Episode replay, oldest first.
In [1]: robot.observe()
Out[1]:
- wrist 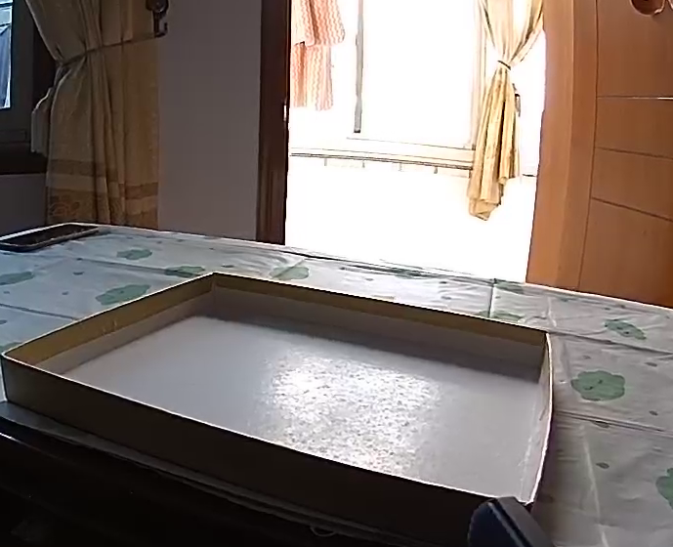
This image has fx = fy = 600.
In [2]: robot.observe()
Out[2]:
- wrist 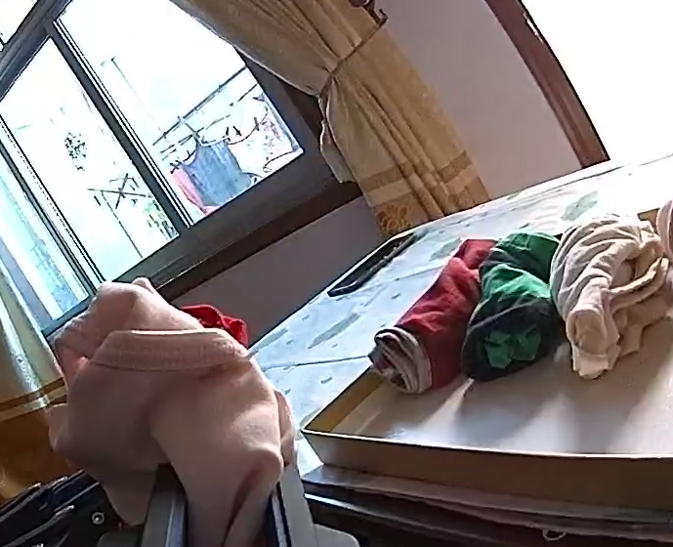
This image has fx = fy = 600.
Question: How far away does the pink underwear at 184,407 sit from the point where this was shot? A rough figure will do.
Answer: ~0.11m

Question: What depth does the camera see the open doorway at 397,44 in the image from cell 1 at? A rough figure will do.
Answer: ~2.60m

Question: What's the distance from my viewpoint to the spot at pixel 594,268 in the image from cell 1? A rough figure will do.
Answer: ~1.28m

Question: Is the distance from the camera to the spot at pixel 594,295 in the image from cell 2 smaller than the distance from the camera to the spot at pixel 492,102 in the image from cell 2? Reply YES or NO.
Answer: YES

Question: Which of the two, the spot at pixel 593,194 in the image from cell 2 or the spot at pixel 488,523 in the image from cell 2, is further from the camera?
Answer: The spot at pixel 593,194 in the image from cell 2

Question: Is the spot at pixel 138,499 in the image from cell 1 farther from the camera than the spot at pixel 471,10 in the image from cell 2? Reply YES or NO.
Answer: NO

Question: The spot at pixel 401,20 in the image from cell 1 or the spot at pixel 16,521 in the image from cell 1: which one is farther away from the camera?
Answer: The spot at pixel 401,20 in the image from cell 1

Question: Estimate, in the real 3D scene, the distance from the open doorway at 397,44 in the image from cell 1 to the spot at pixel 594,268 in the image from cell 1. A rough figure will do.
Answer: ~1.69m

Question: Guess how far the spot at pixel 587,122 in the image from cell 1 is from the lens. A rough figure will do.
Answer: ~1.29m

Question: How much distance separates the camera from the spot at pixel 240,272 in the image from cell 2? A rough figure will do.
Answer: ~1.59m

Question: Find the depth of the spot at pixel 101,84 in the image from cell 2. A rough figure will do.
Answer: ~1.66m

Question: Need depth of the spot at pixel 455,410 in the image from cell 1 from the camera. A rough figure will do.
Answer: ~0.35m

